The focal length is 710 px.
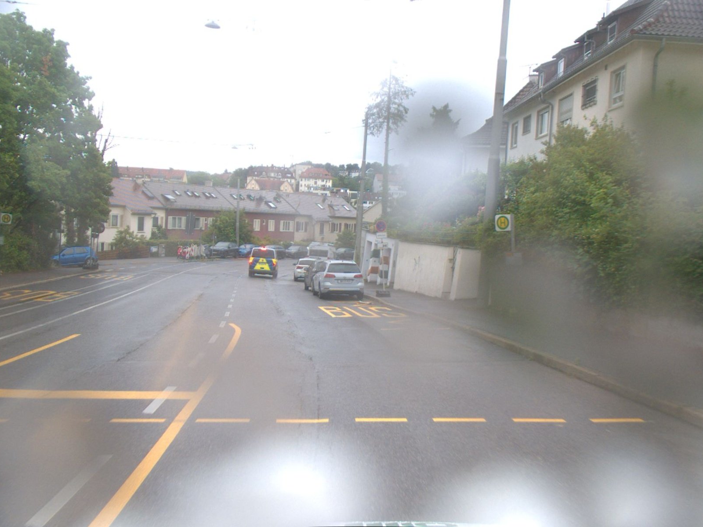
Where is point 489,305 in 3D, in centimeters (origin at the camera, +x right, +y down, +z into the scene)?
(409, 120, 2096)

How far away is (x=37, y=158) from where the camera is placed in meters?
27.5

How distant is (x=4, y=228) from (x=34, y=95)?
5.96 meters

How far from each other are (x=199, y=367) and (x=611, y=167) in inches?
455

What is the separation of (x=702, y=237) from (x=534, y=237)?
667 cm

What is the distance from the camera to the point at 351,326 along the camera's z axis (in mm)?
16758

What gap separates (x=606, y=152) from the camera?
17.4 meters

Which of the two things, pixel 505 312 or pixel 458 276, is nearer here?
pixel 505 312

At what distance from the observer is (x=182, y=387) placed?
29.0 ft

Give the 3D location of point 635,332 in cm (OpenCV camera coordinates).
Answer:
(537, 124, 1331)

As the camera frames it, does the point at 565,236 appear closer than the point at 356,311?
Yes

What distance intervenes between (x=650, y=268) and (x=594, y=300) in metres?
2.41

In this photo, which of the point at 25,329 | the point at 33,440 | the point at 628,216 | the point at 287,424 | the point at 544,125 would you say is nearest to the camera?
the point at 33,440

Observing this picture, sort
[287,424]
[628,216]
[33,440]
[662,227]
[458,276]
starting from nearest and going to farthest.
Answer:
[33,440] < [287,424] < [662,227] < [628,216] < [458,276]

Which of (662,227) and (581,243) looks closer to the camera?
(662,227)

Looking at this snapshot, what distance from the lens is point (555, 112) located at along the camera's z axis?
1345 inches

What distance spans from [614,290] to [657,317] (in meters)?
1.33

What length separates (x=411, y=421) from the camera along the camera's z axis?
702cm

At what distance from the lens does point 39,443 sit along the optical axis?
20.4 feet

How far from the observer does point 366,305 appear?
24111 millimetres

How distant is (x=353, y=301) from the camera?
26136 millimetres

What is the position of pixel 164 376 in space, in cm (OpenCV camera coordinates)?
(-254, 146, 970)

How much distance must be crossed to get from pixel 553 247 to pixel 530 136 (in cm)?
2341
